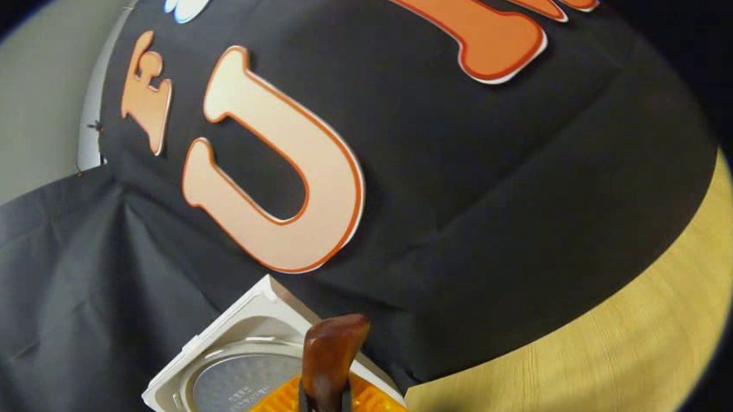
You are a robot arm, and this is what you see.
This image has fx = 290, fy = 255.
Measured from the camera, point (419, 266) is 33 cm away.
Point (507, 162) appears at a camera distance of 25 cm.
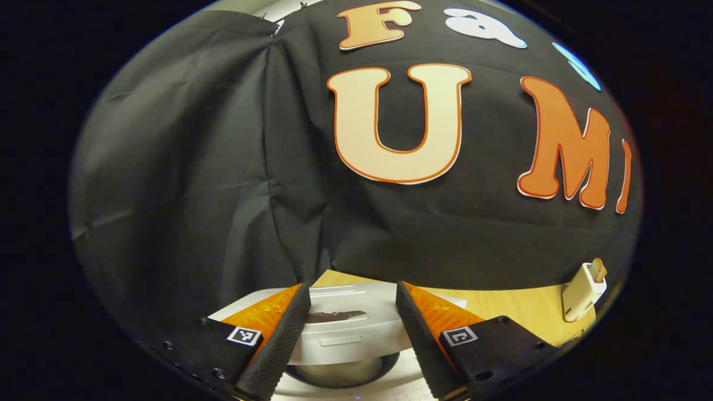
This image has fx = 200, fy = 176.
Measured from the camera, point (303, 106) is 35 cm away.
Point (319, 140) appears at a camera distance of 36 cm.
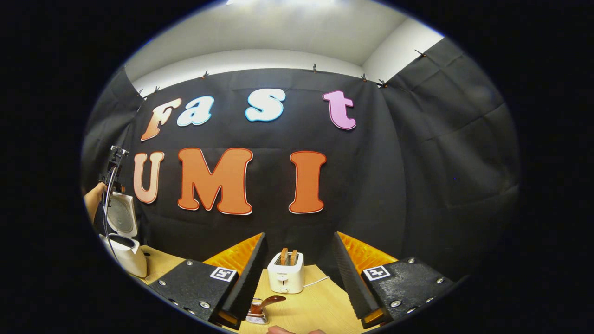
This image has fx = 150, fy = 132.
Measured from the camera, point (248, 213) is 55 cm away.
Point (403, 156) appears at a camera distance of 75 cm.
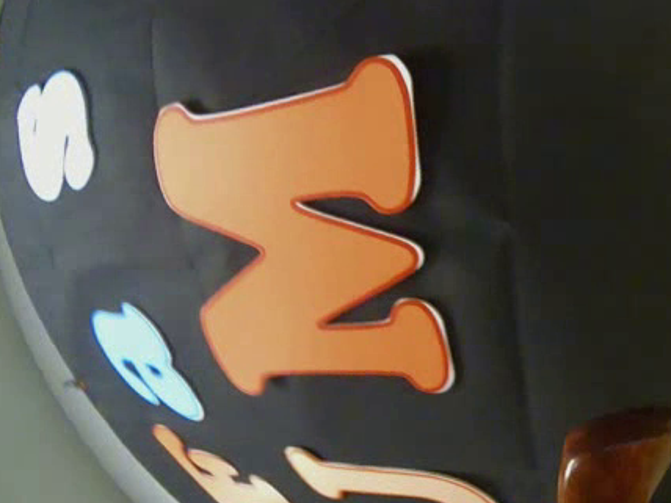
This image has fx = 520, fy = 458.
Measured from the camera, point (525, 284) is 44 cm away.
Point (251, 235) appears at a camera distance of 52 cm.
